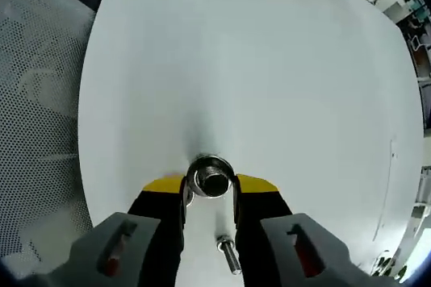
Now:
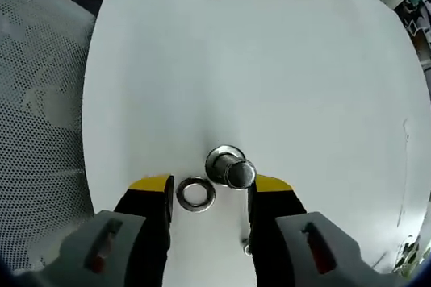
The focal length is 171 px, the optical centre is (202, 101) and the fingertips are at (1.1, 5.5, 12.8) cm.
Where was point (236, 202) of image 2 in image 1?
[214, 201]
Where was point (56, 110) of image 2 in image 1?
[52, 94]
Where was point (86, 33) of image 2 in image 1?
[85, 28]
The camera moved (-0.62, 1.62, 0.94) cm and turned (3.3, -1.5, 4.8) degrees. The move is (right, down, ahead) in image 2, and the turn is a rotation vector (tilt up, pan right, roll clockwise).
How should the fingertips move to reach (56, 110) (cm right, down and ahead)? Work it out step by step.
In image 1: (52, 94)
Lens distortion: too large to triangulate
Depth by eye ≈ 14.2 cm
Right of the camera ≈ -16.7 cm
Down from the camera ≈ 1.0 cm
Offset = (right, down, depth) - fingertips = (-16.7, 1.0, 14.2) - (1.1, 5.5, 12.8) = (-17.8, -4.5, 1.4) cm
Between the fingers? no
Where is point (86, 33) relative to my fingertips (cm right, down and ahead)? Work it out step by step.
In image 1: (85, 28)
Lens distortion: large, but it mostly cancels out here
Corrected for the turn = (85, 28) rotated by (-3.3, 1.5, -4.8) degrees = (89, 50)
Parallax in y = 50 - 33 = 17 px
Pixels from centre = 50 - 101 = -51 px
Depth = (focal length × move down - pixels from centre × move ahead) / parallax = (171 × 1.62 - (-51) × 0.94) / 17 = (277.02 - (-47.94)) / 17 = 324.96 / 17 = 19.1 cm
Right of the camera ≈ -16.9 cm
Down from the camera ≈ -9.9 cm
Offset = (right, down, depth) - fingertips = (-16.9, -9.9, 19.1) - (1.1, 5.5, 12.8) = (-18.0, -15.4, 6.3) cm
Between the fingers? no
